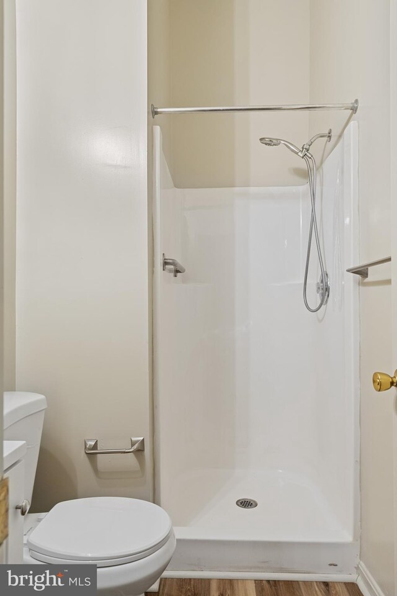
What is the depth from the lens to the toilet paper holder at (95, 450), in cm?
170.8
